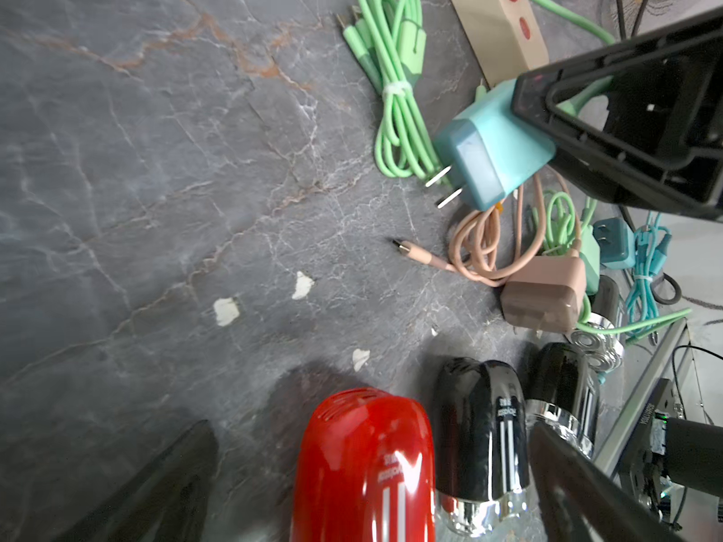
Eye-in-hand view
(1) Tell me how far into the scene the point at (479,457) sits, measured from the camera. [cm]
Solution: 12.8
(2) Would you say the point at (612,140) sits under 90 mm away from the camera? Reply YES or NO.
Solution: NO
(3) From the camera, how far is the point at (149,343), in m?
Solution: 0.094
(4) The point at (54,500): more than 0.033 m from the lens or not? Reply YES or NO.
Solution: YES
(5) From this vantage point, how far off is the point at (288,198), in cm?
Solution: 12.3
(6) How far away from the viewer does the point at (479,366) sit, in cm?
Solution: 14.8
